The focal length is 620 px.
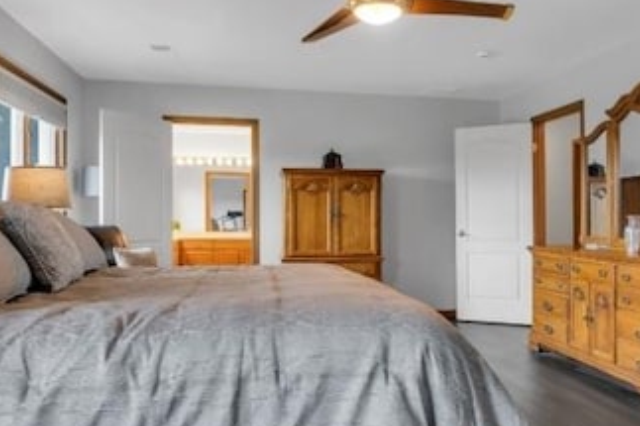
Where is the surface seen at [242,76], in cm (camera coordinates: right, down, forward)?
(-69, -125, 578)

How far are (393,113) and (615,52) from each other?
2.47 m

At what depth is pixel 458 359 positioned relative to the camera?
1.68 m

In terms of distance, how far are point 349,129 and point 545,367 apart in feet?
10.4

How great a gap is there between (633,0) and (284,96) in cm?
357

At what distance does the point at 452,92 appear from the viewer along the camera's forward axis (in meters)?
6.33

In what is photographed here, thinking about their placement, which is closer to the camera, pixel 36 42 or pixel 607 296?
pixel 607 296

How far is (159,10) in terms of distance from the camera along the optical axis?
13.1ft

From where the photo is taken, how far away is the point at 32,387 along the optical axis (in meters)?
1.57

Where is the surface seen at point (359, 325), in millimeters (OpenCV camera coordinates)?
(112, 307, 1688)

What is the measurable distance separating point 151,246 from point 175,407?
171 inches

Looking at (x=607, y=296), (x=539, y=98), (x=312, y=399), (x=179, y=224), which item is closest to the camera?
(x=312, y=399)

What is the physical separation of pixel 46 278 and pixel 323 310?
1.22 meters

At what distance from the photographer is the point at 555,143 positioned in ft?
18.4

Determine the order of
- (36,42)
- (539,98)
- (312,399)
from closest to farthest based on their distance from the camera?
(312,399) < (36,42) < (539,98)

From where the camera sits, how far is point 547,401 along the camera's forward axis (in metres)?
3.52

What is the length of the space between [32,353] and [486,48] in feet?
13.1

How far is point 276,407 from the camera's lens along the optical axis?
1585 mm

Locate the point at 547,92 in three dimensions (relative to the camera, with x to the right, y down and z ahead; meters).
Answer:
(2.14, -1.13, 5.64)

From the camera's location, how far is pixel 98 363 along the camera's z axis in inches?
62.4

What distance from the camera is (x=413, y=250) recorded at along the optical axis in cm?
655

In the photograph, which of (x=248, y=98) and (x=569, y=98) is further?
(x=248, y=98)

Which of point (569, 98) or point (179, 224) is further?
point (179, 224)
